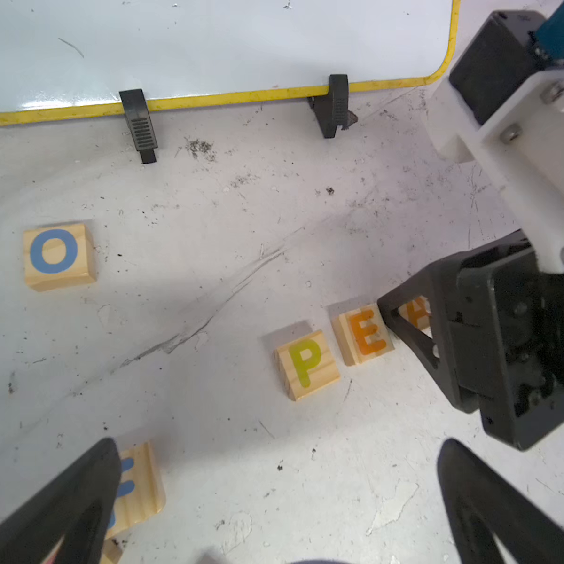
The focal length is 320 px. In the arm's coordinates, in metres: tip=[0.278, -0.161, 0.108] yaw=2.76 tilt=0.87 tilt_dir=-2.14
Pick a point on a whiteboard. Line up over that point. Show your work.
Whiteboard: pixel (10, 55)
Going straight down, the gripper lands at: (248, 437)
Error right in the picture ≈ -0.142 m
Error up in the picture ≈ 0.180 m
Picture right, in the arm's axes = (cos(yaw), sin(yaw)) = (cos(2.76), sin(2.76)) = (-0.928, 0.372)
Picture up, in the arm's axes = (-sin(yaw), cos(yaw)) = (-0.372, -0.928)
Move = error right × picture right + error up × picture up = -0.142 × (-0.928, 0.372) + 0.180 × (-0.372, -0.928) = (0.065, -0.220) m
Goal = tip + move = (0.278, -0.161) + (0.065, -0.220) = (0.343, -0.381) m
Distance to move = √(0.065² + (-0.220)²) = 0.229 m
Lined up already (within 0.02 m)? 0.229 ≥ 0.02, so no
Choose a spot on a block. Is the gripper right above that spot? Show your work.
Block: pixel (57, 247)
Going straight down, the gripper lands at: (248, 437)
Error right in the picture ≈ -0.109 m
Error up in the picture ≈ 0.090 m
Picture right, in the arm's axes = (cos(yaw), sin(yaw)) = (cos(2.76), sin(2.76)) = (-0.928, 0.372)
Picture up, in the arm's axes = (-sin(yaw), cos(yaw)) = (-0.372, -0.928)
Move = error right × picture right + error up × picture up = -0.109 × (-0.928, 0.372) + 0.090 × (-0.372, -0.928) = (0.068, -0.124) m
Goal = tip + move = (0.278, -0.161) + (0.068, -0.124) = (0.346, -0.285) m
Distance to move = √(0.068² + (-0.124)²) = 0.141 m
Lined up (within 0.02 m)? 0.141 ≥ 0.02, so no
